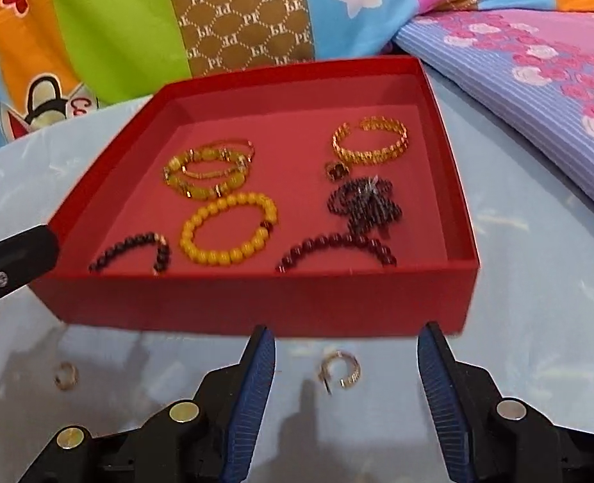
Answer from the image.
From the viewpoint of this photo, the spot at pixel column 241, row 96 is 35.2 centimeters away.
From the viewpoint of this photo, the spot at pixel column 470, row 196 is 23.8 centimeters away.
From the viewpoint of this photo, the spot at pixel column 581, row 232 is 19.5 centimeters away.
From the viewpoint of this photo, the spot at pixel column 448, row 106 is 32.4 centimeters away.
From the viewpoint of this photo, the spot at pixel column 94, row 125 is 40.4 centimeters away.
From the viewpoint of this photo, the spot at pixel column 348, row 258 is 21.7 centimeters away.
